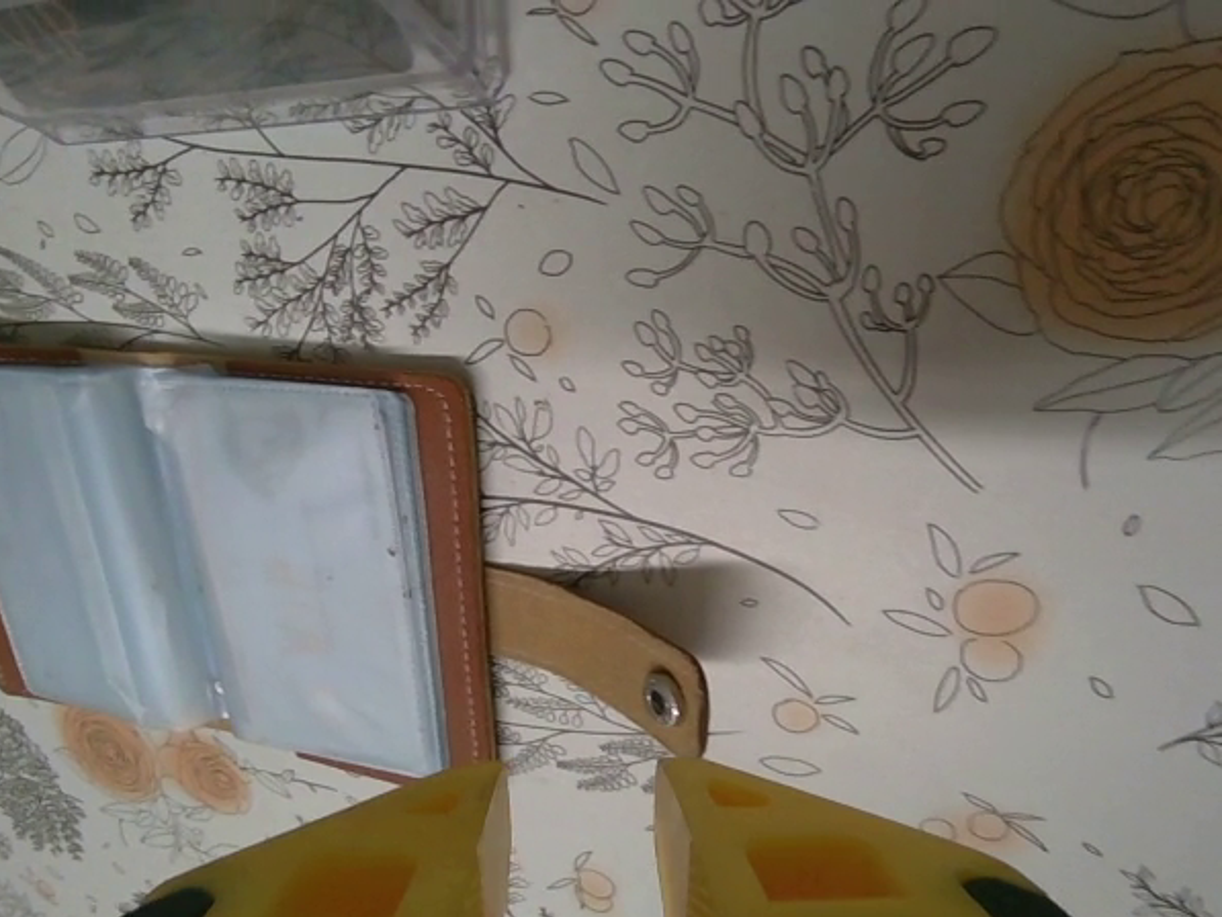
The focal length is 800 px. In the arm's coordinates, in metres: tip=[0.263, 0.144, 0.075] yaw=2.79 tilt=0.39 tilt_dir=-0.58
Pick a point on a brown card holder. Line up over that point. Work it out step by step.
Brown card holder: at (441, 400)
Where the gripper would land: (707, 565)
Error right in the image ≈ -0.052 m
Error up in the image ≈ 0.030 m
Image right, in the arm's axes = (cos(yaw), sin(yaw)) = (cos(2.79), sin(2.79)) = (-0.939, 0.344)
Image up, in the arm's axes = (-sin(yaw), cos(yaw)) = (-0.344, -0.939)
Move = error right * image right + error up * image up = -0.052 * (-0.939, 0.344) + 0.030 * (-0.344, -0.939) = (0.039, -0.046) m
Goal = tip + move = (0.263, 0.144) + (0.039, -0.046) = (0.302, 0.098) m
Distance to move = sqrt(0.039^2 + (-0.046)^2) = 0.060 m
Lined up to begin with (within 0.02 m)? 0.060 >= 0.02, so no
